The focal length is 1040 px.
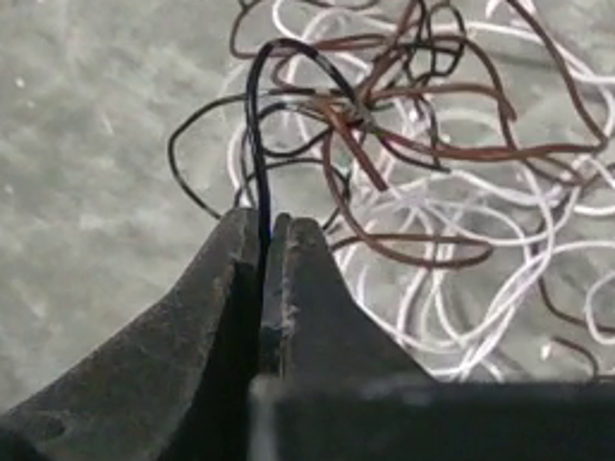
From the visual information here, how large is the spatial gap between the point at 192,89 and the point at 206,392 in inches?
12.69

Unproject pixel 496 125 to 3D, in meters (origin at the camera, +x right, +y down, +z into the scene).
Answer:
(0.065, -0.037, 0.357)

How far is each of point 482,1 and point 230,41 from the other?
9.8cm

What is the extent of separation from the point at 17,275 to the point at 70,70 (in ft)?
0.28

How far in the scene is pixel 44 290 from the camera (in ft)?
1.36

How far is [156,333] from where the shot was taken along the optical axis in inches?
3.98

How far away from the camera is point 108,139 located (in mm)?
412

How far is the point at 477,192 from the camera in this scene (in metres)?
0.36

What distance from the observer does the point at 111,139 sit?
1.349 ft

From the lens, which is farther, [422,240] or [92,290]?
[92,290]

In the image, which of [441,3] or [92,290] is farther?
[92,290]

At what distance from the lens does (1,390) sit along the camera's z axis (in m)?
0.42

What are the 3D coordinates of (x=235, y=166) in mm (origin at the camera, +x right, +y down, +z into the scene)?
(-27, -25, 391)

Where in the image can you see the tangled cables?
(479, 185)

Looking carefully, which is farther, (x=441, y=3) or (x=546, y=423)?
(x=441, y=3)

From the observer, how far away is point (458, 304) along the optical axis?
35.5 cm

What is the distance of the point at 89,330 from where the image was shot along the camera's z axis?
0.41 m

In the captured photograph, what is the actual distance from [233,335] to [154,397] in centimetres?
2.0
